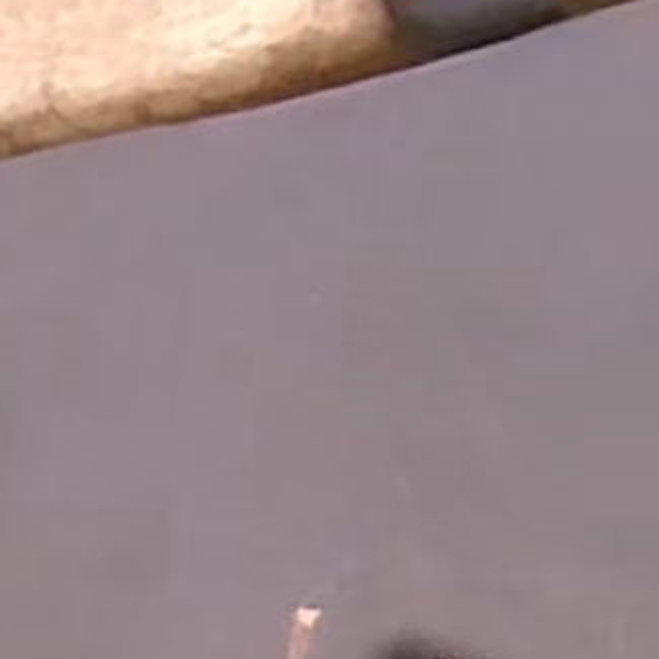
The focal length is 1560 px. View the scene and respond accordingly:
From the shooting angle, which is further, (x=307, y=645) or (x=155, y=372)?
(x=155, y=372)

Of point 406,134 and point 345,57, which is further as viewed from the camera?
point 345,57

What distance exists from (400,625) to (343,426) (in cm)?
11.5

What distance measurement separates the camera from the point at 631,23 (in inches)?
35.56

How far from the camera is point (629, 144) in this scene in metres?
0.87

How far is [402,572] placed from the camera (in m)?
0.73

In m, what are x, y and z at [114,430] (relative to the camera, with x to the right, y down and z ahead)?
(-0.110, 0.051, 0.809)

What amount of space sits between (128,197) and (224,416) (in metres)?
0.15

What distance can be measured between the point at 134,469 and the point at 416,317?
0.16 meters

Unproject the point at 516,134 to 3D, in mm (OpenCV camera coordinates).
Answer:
(103, -107, 854)

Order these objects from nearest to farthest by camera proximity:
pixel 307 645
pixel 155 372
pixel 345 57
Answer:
1. pixel 307 645
2. pixel 155 372
3. pixel 345 57

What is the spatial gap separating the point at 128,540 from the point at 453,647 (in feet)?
0.57

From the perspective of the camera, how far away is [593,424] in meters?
0.78

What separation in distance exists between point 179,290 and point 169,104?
0.32 meters

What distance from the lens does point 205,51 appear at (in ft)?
3.81

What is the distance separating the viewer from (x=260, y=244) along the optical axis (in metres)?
0.84

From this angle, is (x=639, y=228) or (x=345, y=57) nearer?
(x=639, y=228)

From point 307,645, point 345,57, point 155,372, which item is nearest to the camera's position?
point 307,645

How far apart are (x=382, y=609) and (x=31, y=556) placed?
17.7 centimetres

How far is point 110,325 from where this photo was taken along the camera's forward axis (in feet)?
2.76

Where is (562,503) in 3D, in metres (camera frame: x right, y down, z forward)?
(0.110, 0.081, 0.749)

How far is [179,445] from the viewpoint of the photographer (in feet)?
2.62

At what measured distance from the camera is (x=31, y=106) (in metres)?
1.13
